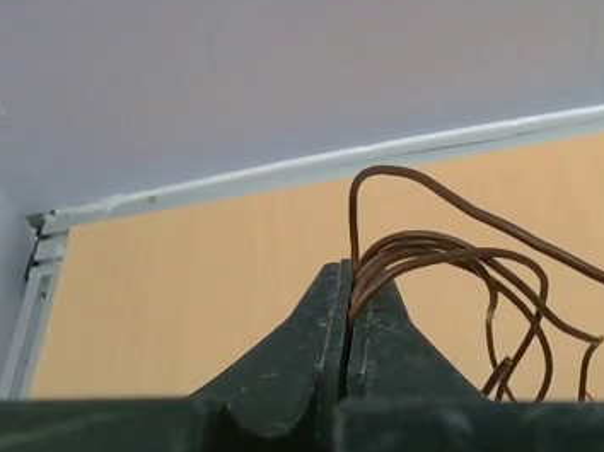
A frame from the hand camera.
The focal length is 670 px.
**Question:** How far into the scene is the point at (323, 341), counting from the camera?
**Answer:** 9.9 centimeters

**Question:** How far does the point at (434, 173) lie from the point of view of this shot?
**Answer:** 54.5 centimeters

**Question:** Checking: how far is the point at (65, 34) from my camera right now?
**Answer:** 50.4 centimeters

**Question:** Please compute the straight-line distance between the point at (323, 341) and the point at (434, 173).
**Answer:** 46.3 centimeters

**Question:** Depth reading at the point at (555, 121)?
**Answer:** 56.2 centimeters

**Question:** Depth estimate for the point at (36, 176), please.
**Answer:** 60.0 centimeters

